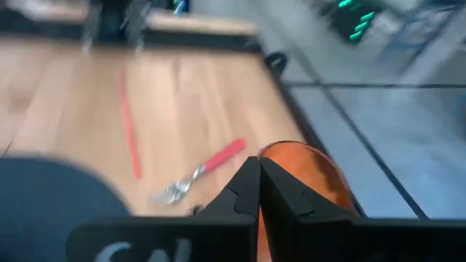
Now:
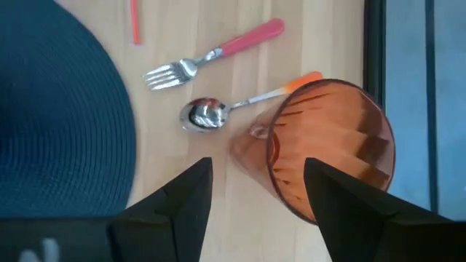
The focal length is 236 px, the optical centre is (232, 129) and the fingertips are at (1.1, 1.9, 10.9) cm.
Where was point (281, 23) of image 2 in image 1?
[242, 140]
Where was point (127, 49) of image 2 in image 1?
[132, 184]
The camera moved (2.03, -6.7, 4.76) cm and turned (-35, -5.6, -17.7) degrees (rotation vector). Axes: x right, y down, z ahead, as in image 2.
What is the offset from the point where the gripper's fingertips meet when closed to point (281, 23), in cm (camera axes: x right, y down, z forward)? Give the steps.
In image 1: (242, 140)
Lens distortion: small
Corrected for the turn = (242, 140) rotated by (35, 5.6, 17.7) degrees = (291, -11)
Parallax in y = -11 - 23 = -34 px
Pixels from centre = -11 - 129 = -140 px
Depth = (focal length * move down - pixels from centre * move ahead) / parallax = (236 * (-6.7) - (-140) * 4.76) / (-34) = (-1581.2 - (-666.4)) / (-34) = -914.8 / (-34) = 26.9 cm
Right of the camera = (x - centre x) * depth / focal length = (281 - 232) * 26.9 / 236 = 5.6 cm
Down from the camera = (y - centre y) * depth / focal length = (23 - 129) * 26.9 / 236 = -12.1 cm
Offset = (right, down, depth) - fingertips = (5.6, -12.1, 26.9) - (1.1, 1.9, 10.9) = (4.5, -14.0, 16.0) cm
Between the fingers? no
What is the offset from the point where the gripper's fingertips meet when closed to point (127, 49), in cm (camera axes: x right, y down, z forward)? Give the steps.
In image 1: (132, 184)
Lens distortion: small
Corrected for the turn = (132, 184) rotated by (35, 5.6, 17.7) degrees = (162, 5)
Parallax in y = 5 - 49 = -44 px
Pixels from centre = 5 - 129 = -124 px
Depth = (focal length * move down - pixels from centre * move ahead) / parallax = (236 * (-6.7) - (-124) * 4.76) / (-44) = (-1581.2 - (-590.24)) / (-44) = -990.96 / (-44) = 22.5 cm
Right of the camera ≈ -10.1 cm
Down from the camera ≈ -7.8 cm
Offset = (right, down, depth) - fingertips = (-10.1, -7.8, 22.5) - (1.1, 1.9, 10.9) = (-11.2, -9.7, 11.6) cm
Between the fingers? no
